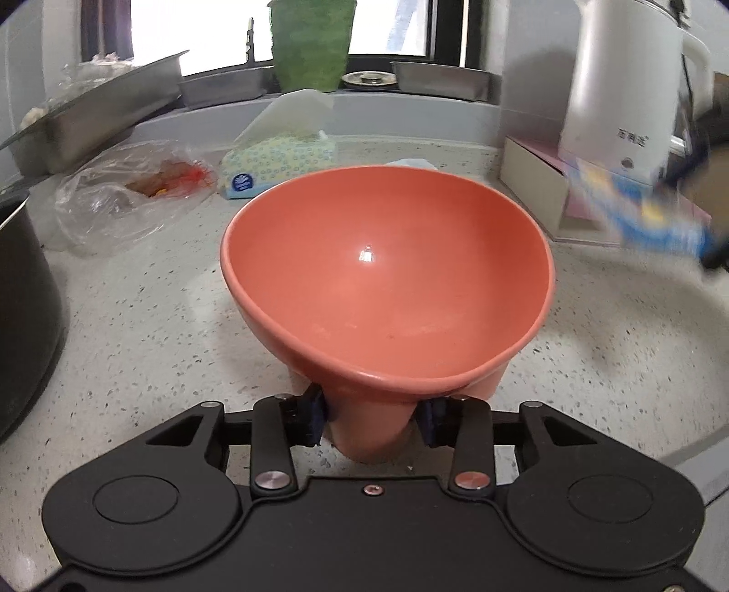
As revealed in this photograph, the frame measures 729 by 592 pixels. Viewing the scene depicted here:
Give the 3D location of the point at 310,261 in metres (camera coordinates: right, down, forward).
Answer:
(-0.031, -0.019, 0.167)

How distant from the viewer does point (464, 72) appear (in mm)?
353

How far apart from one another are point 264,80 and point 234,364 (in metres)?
0.394

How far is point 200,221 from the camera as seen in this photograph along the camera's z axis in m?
0.314

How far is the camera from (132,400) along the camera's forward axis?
149 mm

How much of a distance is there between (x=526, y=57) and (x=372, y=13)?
308 millimetres

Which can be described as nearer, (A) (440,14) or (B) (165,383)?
(B) (165,383)

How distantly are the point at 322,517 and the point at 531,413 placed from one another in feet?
0.221

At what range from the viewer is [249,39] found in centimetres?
39.4

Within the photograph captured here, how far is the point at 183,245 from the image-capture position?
10.92 inches

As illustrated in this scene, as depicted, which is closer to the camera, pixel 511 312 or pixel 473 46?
pixel 511 312

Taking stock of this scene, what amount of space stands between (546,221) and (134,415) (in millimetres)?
380

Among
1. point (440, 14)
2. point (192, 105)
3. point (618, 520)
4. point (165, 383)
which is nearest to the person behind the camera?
point (618, 520)

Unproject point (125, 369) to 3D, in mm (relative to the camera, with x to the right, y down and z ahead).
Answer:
(-153, 44, 165)

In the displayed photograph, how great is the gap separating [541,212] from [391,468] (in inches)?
11.95

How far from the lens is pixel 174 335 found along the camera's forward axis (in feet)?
0.624

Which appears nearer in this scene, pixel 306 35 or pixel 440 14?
pixel 306 35

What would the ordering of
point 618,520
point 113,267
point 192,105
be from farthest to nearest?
point 192,105 → point 113,267 → point 618,520

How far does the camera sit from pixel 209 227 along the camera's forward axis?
0.996ft

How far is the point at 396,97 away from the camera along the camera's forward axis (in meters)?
0.378

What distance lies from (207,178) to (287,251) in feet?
1.004

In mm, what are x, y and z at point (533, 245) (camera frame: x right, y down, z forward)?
(71, -24, 138)

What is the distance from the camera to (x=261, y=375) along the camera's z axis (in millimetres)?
172
